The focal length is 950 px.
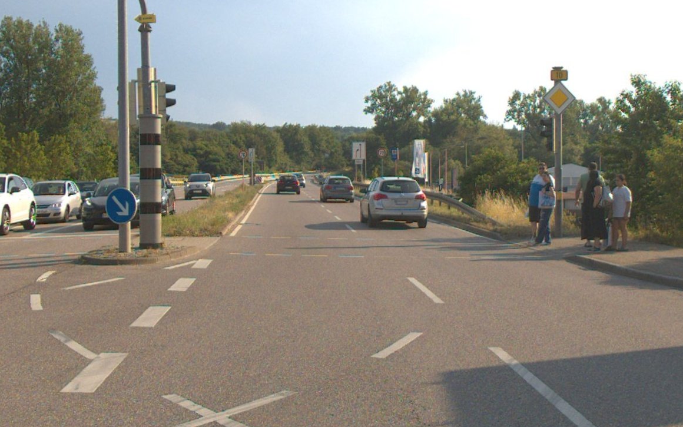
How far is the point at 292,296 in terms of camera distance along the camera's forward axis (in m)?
12.1

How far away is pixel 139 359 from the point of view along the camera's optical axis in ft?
25.9

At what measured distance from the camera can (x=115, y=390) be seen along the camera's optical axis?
6.74 m

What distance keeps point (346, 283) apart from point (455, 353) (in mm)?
5393

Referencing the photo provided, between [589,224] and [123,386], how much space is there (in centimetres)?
1420

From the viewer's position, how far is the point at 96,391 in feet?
22.0

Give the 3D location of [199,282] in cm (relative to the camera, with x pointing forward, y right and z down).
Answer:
(1348, -200, 94)

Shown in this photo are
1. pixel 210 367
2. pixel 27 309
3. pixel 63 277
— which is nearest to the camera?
pixel 210 367

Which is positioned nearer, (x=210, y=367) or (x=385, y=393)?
(x=385, y=393)

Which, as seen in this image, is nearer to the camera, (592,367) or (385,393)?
(385,393)

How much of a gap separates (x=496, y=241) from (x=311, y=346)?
49.6ft

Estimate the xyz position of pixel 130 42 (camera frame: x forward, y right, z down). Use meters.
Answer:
(16.58, -3.72, -2.87)

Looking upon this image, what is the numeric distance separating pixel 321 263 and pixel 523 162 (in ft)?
88.0

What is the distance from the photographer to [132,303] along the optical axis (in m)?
11.1

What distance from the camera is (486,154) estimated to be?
143 feet

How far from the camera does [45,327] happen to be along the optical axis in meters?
9.42

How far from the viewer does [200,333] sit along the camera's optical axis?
9185 mm

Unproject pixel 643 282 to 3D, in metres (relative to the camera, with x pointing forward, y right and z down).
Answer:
(14.11, 4.43, 0.96)

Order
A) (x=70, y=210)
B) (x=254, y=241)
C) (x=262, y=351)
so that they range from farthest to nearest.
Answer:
1. (x=70, y=210)
2. (x=254, y=241)
3. (x=262, y=351)

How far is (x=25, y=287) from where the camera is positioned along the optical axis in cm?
1270

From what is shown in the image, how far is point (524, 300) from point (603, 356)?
3.71 metres

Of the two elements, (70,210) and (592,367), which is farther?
(70,210)

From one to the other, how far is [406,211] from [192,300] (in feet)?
55.1
